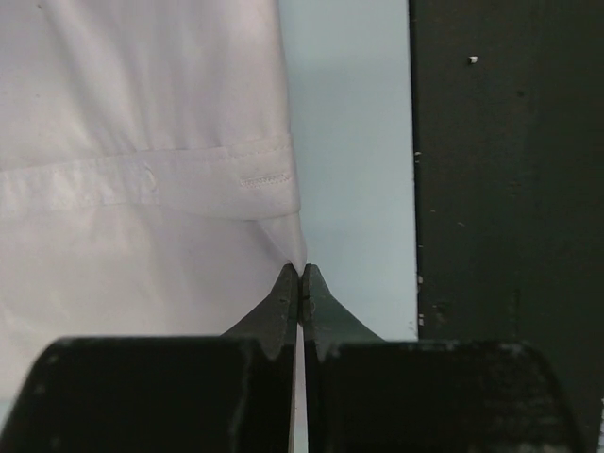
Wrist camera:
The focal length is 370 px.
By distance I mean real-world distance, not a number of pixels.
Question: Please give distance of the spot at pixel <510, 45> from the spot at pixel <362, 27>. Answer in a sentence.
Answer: It's about 3.1 inches.

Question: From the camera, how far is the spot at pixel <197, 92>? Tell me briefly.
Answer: Around 7.8 inches.

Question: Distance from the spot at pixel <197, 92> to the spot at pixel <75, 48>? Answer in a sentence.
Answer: It's about 2.9 inches.

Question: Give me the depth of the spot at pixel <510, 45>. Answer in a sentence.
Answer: Its depth is about 7.7 inches.

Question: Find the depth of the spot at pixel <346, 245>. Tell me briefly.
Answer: Roughly 9.2 inches from the viewpoint.

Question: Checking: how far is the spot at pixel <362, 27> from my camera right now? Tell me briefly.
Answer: Estimated at 7.9 inches.

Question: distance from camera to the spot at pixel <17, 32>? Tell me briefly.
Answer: Maybe 7.9 inches.

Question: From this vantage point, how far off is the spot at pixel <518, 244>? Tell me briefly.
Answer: About 8.8 inches.

